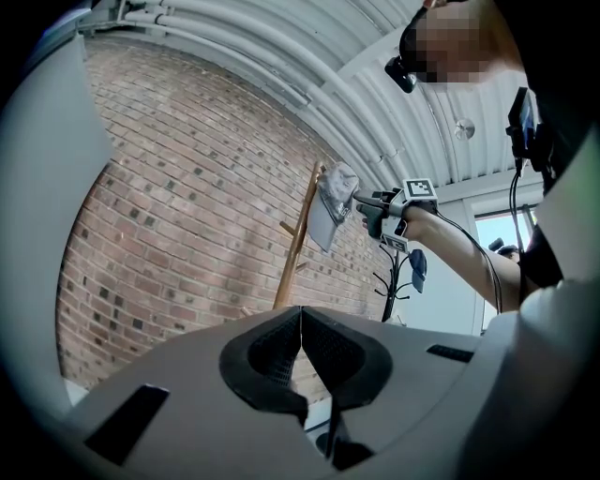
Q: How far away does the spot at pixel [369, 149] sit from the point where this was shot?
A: about 107.0 cm
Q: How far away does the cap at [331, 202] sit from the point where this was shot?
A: about 33.3 cm
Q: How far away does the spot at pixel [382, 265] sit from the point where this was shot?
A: about 151.0 cm
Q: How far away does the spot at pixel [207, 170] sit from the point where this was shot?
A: about 55.9 cm
